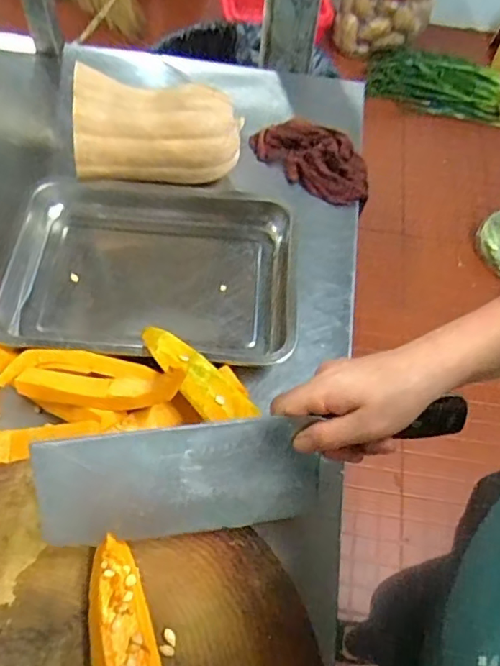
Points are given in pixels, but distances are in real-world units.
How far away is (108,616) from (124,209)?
1.755ft

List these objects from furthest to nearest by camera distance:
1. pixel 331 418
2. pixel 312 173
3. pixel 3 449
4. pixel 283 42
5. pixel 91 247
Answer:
pixel 283 42
pixel 312 173
pixel 91 247
pixel 3 449
pixel 331 418

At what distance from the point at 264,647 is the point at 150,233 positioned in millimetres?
538

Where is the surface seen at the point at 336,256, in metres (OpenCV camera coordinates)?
(0.117, -0.101, 0.771)

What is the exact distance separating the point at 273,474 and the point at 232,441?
0.046 m

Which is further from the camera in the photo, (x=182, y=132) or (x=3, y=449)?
(x=182, y=132)

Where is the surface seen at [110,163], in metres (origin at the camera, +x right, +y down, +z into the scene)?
(-0.183, -0.217, 0.743)

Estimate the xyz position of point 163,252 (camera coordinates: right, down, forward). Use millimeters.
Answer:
(-117, -105, 758)

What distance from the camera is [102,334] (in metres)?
0.673

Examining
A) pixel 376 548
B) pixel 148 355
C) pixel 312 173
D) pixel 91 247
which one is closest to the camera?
pixel 148 355

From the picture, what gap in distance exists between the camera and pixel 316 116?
1.082m

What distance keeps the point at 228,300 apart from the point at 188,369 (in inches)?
6.24

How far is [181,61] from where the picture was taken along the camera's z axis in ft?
3.276

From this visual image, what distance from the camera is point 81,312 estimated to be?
2.274 feet

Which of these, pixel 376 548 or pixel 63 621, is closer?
pixel 63 621

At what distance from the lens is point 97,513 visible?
0.399 metres

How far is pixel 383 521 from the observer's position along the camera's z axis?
1411 mm

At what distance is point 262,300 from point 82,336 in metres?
0.227

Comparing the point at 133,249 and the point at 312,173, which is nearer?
the point at 133,249

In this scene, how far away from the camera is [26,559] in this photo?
43.1 centimetres

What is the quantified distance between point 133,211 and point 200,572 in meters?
0.502

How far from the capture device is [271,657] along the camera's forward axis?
406 millimetres

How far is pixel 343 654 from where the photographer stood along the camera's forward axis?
3.901ft
